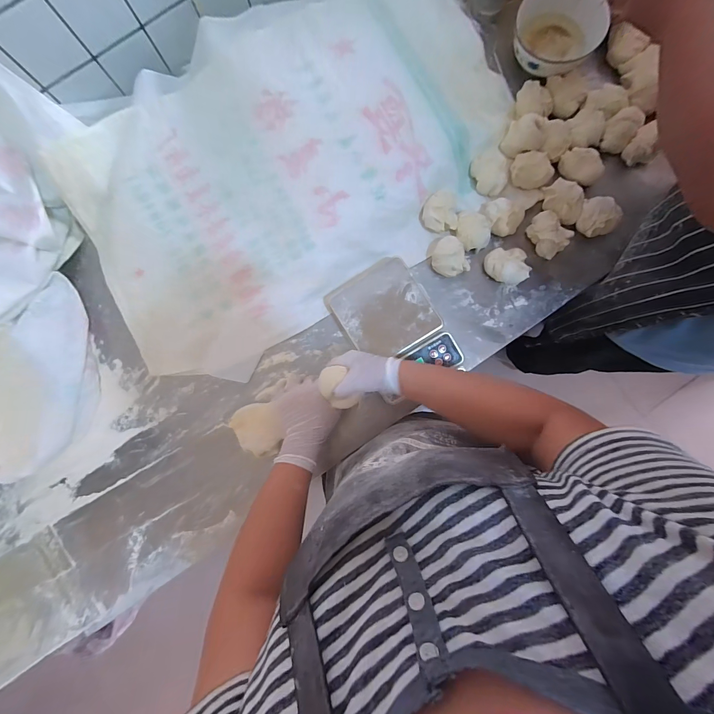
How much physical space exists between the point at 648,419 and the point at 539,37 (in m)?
1.478

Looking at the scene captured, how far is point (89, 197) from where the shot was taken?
1.944ft

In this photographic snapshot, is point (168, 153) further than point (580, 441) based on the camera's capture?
Yes

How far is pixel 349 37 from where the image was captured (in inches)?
21.49

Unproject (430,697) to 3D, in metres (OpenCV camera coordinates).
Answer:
(0.036, 0.165, 0.160)

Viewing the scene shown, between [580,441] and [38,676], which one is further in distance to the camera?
[38,676]

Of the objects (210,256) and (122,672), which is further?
(122,672)

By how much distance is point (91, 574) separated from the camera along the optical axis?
1.962 ft

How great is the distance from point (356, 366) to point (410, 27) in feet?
2.019

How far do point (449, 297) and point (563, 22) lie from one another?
51.2cm

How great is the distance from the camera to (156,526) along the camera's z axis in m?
0.598

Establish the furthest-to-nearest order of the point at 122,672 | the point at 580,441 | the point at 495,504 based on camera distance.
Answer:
the point at 122,672
the point at 580,441
the point at 495,504

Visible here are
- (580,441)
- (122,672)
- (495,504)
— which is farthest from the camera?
(122,672)

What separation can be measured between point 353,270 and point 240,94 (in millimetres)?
355

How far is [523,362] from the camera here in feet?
3.963

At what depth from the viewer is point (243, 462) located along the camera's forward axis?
59.0cm

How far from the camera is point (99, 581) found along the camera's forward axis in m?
0.597

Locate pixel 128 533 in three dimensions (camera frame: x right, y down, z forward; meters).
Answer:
(-0.416, 0.322, 0.603)

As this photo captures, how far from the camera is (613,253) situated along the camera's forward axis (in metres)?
0.576

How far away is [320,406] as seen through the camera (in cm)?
49.2

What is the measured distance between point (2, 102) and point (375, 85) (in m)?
0.564

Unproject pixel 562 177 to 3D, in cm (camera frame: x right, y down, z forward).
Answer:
(36.9, -32.2, 59.3)

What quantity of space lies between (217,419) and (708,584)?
2.030ft
